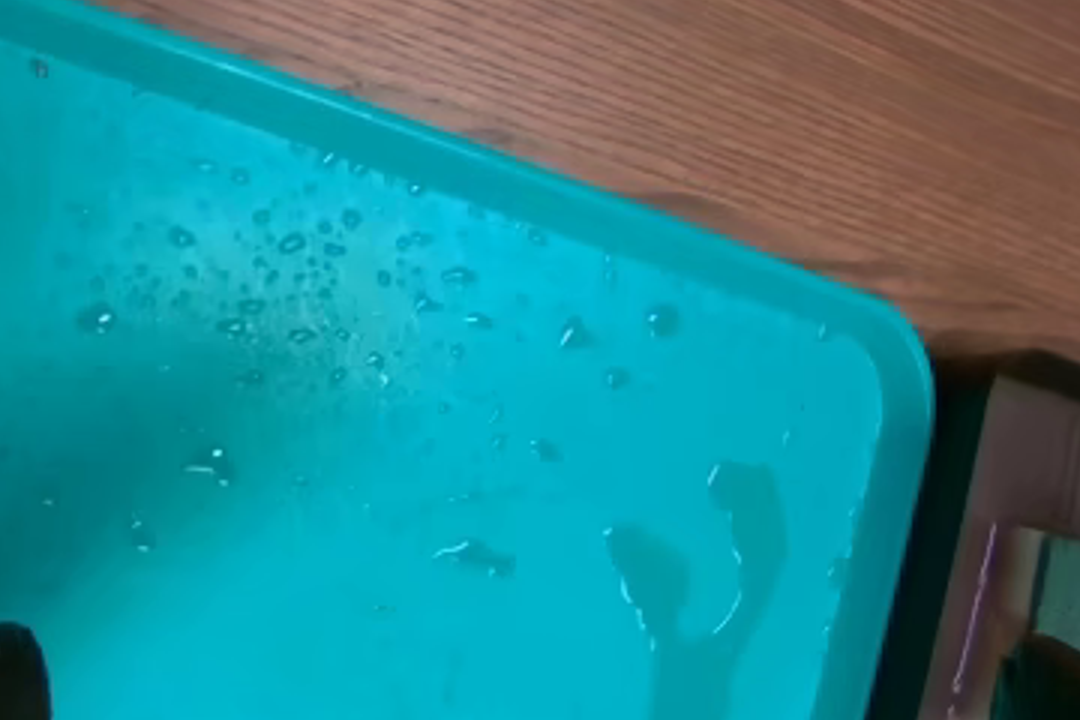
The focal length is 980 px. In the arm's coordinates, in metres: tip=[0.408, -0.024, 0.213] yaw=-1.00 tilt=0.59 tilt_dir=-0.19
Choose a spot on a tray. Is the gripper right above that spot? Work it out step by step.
Tray: pixel (139, 358)
Going straight down, the gripper lands at: (212, 415)
Error right in the picture ≈ -0.021 m
Error up in the picture ≈ 0.018 m
Picture right, in the arm's axes = (cos(yaw), sin(yaw)) = (cos(-1.00), sin(-1.00)) = (0.540, -0.841)
Picture up, in the arm's axes = (-sin(yaw), cos(yaw)) = (0.841, 0.540)
Move = error right * picture right + error up * picture up = -0.021 * (0.540, -0.841) + 0.018 * (0.841, 0.540) = (0.004, 0.027) m
Target = tip + move = (0.408, -0.024) + (0.004, 0.027) = (0.412, 0.003) m
Distance to move = sqrt(0.004^2 + 0.027^2) = 0.027 m
Lined up (within 0.02 m)? 0.027 >= 0.02, so no
